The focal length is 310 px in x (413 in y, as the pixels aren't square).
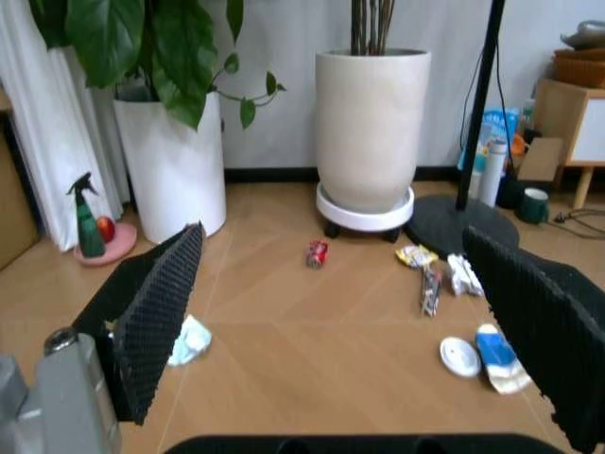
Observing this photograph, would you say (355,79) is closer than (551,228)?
Yes

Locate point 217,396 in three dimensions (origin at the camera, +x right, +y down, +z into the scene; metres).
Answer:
(-0.195, 0.298, 0.717)

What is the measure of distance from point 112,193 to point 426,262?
50.34 inches

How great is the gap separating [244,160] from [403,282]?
98.2cm

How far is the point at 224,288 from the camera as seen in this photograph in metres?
1.008

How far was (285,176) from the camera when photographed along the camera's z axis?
1645 mm

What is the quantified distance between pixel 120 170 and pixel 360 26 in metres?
1.133

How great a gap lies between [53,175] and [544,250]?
1.819 metres

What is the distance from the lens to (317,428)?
0.653m

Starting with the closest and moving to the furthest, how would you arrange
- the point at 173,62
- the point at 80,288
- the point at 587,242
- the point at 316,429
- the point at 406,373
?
the point at 316,429 → the point at 406,373 → the point at 173,62 → the point at 80,288 → the point at 587,242

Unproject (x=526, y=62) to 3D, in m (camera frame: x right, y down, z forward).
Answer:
(1.076, -0.591, 1.440)

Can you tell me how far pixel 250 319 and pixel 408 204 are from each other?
692 mm

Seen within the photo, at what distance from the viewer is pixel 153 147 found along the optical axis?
1047 mm

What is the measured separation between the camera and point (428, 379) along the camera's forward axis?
2.430 feet

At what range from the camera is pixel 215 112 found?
1159 millimetres

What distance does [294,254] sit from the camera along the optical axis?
1.140 m

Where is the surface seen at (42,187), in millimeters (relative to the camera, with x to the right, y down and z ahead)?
(-941, -111, 1094)

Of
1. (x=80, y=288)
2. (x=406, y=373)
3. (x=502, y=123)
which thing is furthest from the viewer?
(x=502, y=123)

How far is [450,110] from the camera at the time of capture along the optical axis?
151.4 centimetres

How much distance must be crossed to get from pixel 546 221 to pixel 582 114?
335 millimetres

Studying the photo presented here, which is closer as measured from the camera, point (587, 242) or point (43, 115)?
point (43, 115)

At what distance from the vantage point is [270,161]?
5.361 feet

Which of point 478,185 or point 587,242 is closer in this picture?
point 587,242
